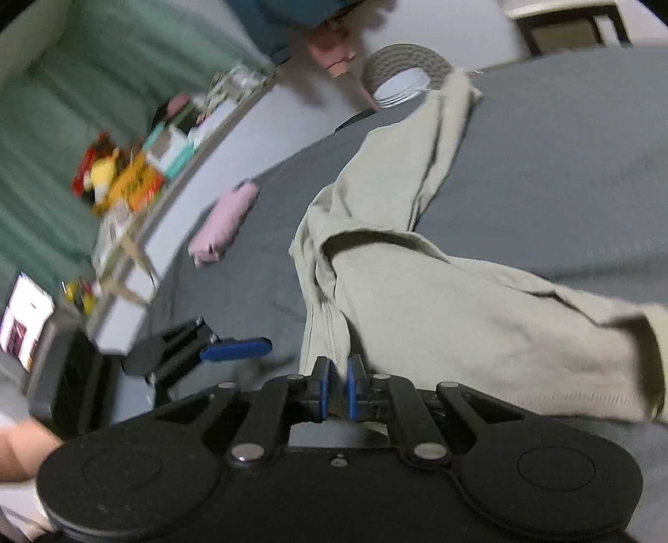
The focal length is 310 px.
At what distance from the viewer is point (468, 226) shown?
8.47 inches

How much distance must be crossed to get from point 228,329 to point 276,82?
127.9 cm

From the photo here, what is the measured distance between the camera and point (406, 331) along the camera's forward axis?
0.515ft

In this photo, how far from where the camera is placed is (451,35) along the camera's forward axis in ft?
3.259

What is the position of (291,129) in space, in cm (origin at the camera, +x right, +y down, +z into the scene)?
(-22.3, -71.9, 124.1)

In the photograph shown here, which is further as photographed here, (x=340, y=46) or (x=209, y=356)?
(x=340, y=46)

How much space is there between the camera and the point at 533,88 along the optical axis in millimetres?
233

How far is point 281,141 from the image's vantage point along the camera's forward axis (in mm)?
1206

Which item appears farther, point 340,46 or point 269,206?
point 340,46

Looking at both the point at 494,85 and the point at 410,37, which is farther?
the point at 410,37

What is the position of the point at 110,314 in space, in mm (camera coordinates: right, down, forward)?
(-709, 73, 764)

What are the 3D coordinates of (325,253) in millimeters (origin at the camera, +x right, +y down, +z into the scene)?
(-11, -26, 210)

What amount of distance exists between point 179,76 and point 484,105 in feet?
5.015

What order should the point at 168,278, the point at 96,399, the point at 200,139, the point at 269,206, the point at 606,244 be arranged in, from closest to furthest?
1. the point at 606,244
2. the point at 96,399
3. the point at 269,206
4. the point at 168,278
5. the point at 200,139

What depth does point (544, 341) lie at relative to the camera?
0.115 metres

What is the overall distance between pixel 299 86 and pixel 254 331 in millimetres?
1384

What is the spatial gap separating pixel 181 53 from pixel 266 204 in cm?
114.9

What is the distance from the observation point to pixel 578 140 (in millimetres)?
175

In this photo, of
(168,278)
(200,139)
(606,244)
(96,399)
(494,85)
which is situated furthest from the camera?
(200,139)

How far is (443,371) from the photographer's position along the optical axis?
0.467 ft

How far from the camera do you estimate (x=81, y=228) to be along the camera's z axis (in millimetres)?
1083

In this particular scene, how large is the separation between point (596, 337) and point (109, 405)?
31.6cm

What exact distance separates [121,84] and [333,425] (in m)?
1.984
